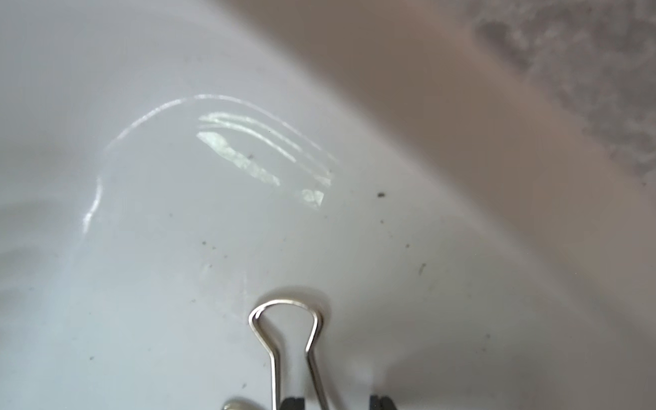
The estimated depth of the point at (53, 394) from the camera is 104 mm.
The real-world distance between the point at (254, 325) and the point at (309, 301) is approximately 17 mm.
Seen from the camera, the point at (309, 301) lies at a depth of 89 mm.
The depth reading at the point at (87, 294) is 93 mm.
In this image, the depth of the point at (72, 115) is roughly 80 mm.
